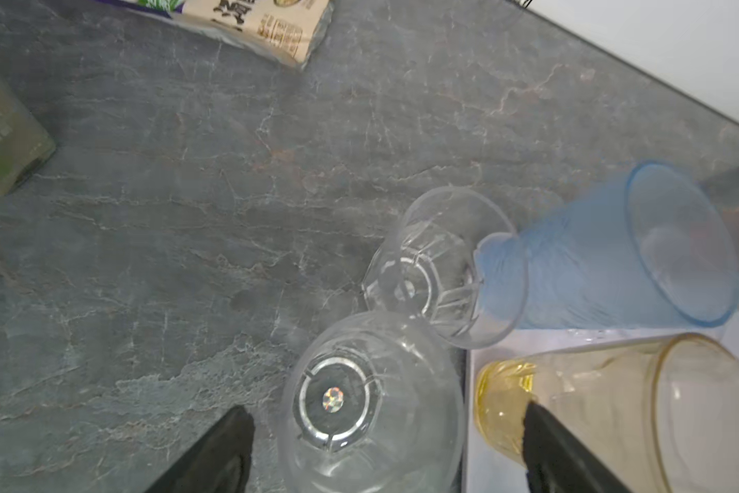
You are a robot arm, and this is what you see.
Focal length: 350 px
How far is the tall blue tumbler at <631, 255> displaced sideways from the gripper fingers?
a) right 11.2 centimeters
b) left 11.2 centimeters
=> a) right 11.2 centimeters
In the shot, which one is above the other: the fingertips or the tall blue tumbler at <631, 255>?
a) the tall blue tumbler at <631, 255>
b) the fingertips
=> a) the tall blue tumbler at <631, 255>
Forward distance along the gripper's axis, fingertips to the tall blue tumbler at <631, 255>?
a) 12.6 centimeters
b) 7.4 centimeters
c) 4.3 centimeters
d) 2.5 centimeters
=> b) 7.4 centimeters
